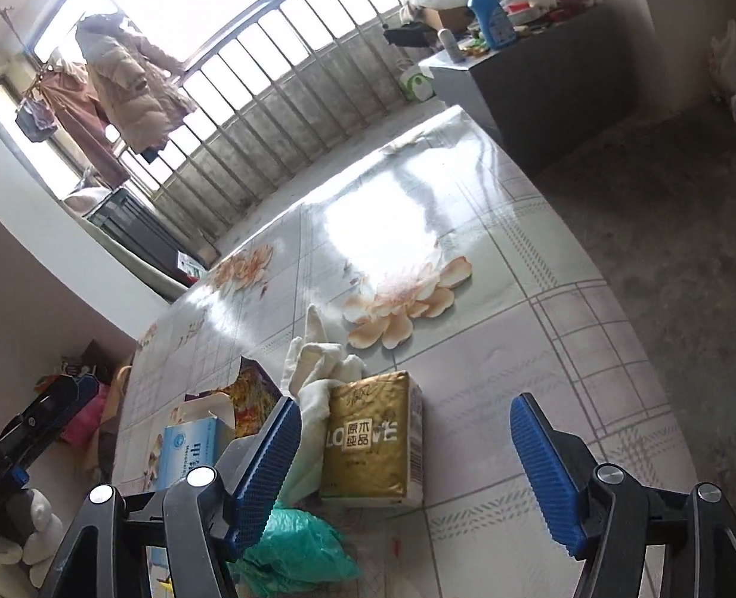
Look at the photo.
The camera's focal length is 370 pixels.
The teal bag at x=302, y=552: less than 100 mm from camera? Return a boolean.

false

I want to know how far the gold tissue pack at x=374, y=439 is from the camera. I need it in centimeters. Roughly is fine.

19 cm from the camera.

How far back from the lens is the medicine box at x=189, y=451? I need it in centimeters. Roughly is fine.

That's 27 cm.

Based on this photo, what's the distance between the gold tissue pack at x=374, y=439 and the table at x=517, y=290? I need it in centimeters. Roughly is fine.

They're about 13 cm apart.

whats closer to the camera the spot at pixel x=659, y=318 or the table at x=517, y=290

The table at x=517, y=290, it seems.

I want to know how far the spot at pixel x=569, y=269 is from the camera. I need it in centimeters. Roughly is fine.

The camera is 22 cm from the spot at pixel x=569, y=269.

